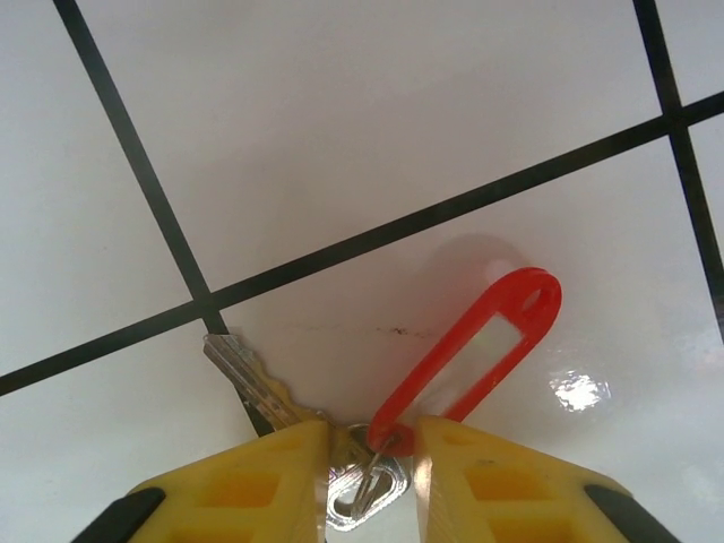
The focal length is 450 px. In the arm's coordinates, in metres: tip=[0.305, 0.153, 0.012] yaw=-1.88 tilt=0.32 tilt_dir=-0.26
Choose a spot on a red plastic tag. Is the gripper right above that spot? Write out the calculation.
Red plastic tag: at (468, 356)
Spot straight below the gripper: (371, 432)
Offset right in the image ≈ 0.020 m
Offset up in the image ≈ 0.017 m
Image right, in the arm's axes = (cos(yaw), sin(yaw)) = (cos(-1.88), sin(-1.88)) = (-0.304, -0.953)
Image up, in the arm's axes = (-sin(yaw), cos(yaw)) = (0.953, -0.304)
Move = offset right × image right + offset up × image up = 0.020 × (-0.304, -0.953) + 0.017 × (0.953, -0.304) = (0.010, -0.024) m
Target = tip + move = (0.305, 0.153) + (0.010, -0.024) = (0.315, 0.129) m
Length of the move = √(0.010² + (-0.024)²) = 0.026 m
Lined up (within 0.02 m)? 0.026 ≥ 0.02, so no
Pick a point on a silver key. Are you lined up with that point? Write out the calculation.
Silver key: at (250, 386)
Spot straight below the gripper: (371, 432)
Offset right in the image ≈ -0.026 m
Offset up in the image ≈ 0.012 m
Image right, in the arm's axes = (cos(yaw), sin(yaw)) = (cos(-1.88), sin(-1.88)) = (-0.304, -0.953)
Image up, in the arm's axes = (-sin(yaw), cos(yaw)) = (0.953, -0.304)
Move = offset right × image right + offset up × image up = -0.026 × (-0.304, -0.953) + 0.012 × (0.953, -0.304) = (0.019, 0.021) m
Target = tip + move = (0.305, 0.153) + (0.019, 0.021) = (0.324, 0.174) m
Length of the move = √(0.019² + 0.021²) = 0.028 m
Lined up (within 0.02 m)? 0.028 ≥ 0.02, so no
